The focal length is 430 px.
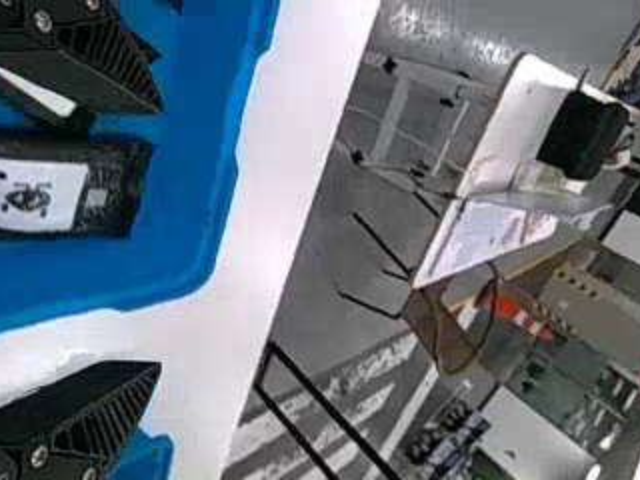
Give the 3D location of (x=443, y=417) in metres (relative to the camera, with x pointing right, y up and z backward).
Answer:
(2.258, -3.259, -7.935)

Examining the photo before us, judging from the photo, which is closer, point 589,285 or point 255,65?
point 255,65

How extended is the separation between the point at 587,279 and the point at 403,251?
588.3 cm

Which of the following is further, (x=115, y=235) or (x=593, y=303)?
(x=593, y=303)

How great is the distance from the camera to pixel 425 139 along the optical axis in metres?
2.13

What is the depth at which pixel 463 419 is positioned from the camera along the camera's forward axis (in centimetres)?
796.1

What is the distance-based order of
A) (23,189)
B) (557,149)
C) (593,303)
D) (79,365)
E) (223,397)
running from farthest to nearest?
(593,303) → (557,149) → (223,397) → (79,365) → (23,189)

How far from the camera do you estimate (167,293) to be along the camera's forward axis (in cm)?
35.3

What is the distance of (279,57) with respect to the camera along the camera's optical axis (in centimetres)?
39.1

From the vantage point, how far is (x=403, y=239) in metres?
2.63

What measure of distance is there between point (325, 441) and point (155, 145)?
12.816ft

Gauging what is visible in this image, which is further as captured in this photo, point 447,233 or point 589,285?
point 589,285

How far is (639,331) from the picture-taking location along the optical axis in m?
6.53

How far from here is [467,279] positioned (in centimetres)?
415.4

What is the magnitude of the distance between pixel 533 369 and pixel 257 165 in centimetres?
1046.2

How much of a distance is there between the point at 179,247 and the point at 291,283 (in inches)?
67.40

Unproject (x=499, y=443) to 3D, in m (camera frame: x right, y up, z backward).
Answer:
(3.547, -4.034, -8.538)

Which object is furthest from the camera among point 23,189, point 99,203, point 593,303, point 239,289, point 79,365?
point 593,303

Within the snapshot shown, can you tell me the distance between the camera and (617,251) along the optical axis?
25.874ft

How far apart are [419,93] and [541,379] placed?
30.407ft

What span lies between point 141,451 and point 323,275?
1780 millimetres

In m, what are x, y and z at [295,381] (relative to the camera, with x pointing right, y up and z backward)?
(-0.157, -0.883, -2.709)

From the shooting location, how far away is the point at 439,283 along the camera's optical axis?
1.90 metres
